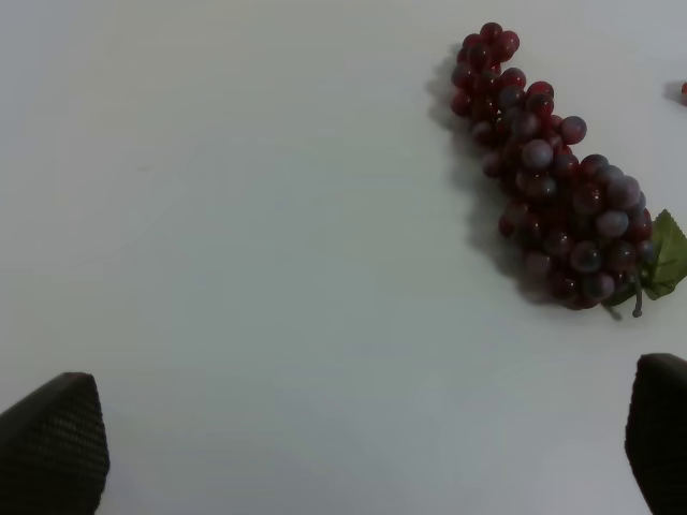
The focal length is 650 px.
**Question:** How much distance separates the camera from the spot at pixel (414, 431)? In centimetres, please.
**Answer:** 37.0 centimetres

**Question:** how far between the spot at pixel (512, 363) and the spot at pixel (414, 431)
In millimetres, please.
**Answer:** 75 millimetres

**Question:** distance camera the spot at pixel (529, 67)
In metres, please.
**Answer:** 0.533 metres

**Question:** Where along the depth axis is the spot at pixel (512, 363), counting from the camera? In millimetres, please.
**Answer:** 396 millimetres

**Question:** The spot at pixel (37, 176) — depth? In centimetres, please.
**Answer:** 44.2 centimetres

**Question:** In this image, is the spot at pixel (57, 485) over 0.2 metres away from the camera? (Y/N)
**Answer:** N

